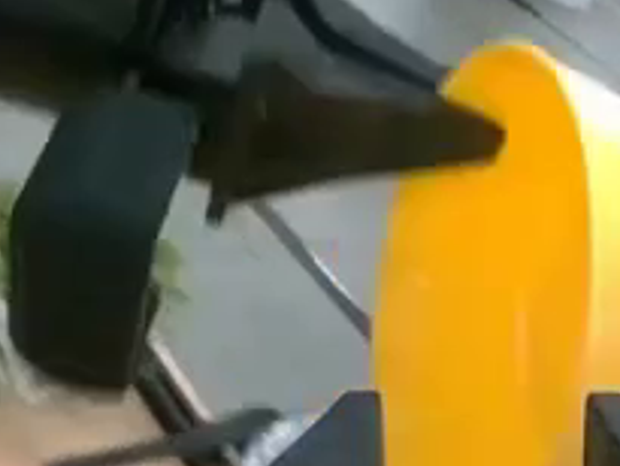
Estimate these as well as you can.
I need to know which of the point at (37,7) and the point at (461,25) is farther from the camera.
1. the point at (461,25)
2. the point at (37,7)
1
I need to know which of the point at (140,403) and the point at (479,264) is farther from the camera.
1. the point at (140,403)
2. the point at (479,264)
1
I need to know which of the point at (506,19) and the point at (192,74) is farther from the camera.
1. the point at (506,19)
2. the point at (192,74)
1
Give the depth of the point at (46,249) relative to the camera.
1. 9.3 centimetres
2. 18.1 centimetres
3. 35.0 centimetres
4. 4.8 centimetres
2
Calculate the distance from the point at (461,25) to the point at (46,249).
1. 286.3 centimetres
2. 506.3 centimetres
2
